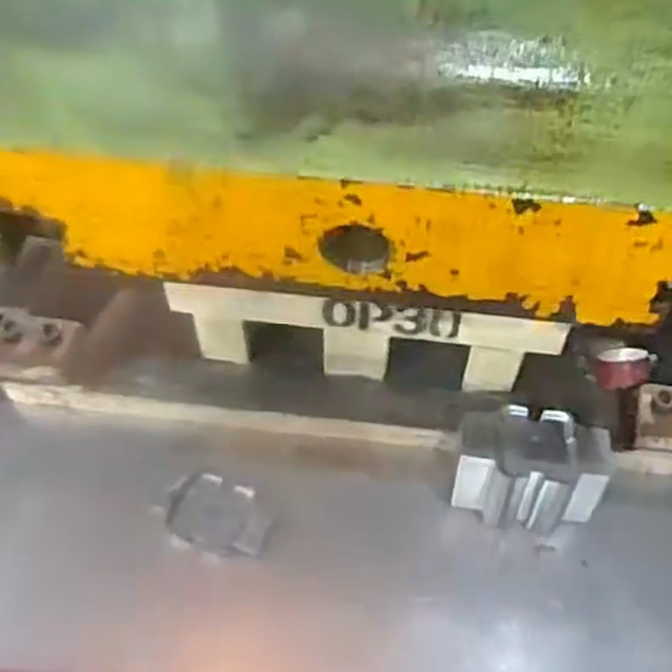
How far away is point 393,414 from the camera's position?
25.75 inches

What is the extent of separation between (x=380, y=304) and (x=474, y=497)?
0.163 metres

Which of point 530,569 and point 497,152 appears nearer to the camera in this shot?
point 497,152

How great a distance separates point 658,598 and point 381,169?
434 millimetres

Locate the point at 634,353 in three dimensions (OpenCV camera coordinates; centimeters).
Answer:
(23.2, 1.3, 64.2)

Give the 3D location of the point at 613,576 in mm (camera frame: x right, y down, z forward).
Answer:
(204, 176, 610)

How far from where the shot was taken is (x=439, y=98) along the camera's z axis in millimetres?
343

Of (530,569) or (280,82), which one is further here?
(530,569)

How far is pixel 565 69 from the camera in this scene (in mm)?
343

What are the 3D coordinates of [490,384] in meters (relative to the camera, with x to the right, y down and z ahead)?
(0.121, 0.037, 0.645)

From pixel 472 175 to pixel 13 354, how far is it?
17.34 inches

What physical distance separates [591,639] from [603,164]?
401 mm

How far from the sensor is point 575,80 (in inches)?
13.50

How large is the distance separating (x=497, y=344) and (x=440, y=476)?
112 mm

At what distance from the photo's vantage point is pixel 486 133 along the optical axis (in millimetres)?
333

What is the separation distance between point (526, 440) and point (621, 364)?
11.2 cm

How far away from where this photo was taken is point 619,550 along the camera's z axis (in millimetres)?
615

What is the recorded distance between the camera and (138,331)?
0.669 m

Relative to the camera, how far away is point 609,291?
1.172 ft

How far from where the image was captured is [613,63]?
0.345m

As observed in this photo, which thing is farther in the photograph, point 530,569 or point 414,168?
point 530,569
